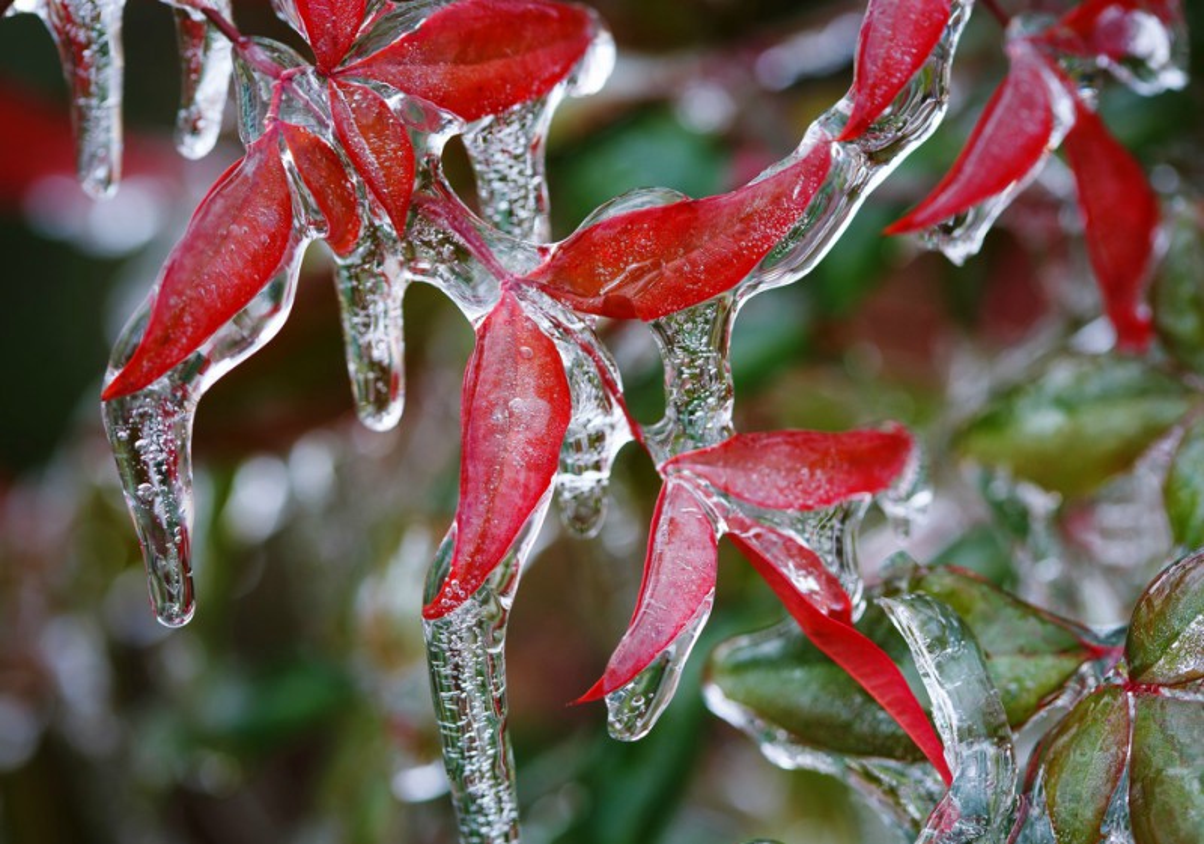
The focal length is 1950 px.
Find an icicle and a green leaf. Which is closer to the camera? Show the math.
Icicle: pixel (170, 440), depth ≈ 25.9 cm
Green leaf: pixel (1076, 423), depth ≈ 31.9 cm
Compare the depths: 25.9 < 31.9
Closer: icicle
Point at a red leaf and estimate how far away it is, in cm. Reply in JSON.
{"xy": [504, 446], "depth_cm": 25.4}
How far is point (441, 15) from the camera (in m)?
0.265
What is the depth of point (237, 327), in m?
0.258
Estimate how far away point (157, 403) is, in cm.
25.6
